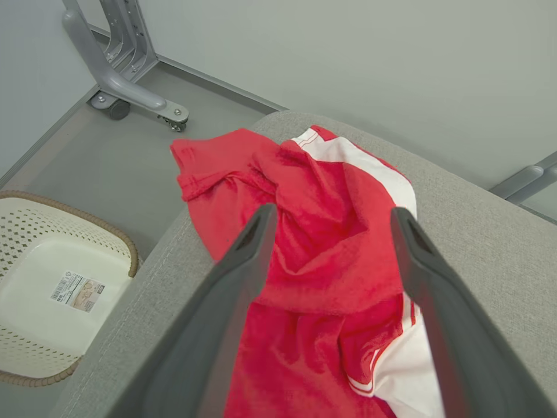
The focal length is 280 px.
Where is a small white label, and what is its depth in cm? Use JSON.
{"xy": [78, 292], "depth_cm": 48.3}
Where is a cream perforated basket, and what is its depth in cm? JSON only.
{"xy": [44, 263], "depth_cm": 48.6}
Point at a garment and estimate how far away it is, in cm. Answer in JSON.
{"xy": [333, 335], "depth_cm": 20.0}
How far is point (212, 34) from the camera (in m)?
0.556
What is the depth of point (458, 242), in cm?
30.1
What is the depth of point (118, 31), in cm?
59.0
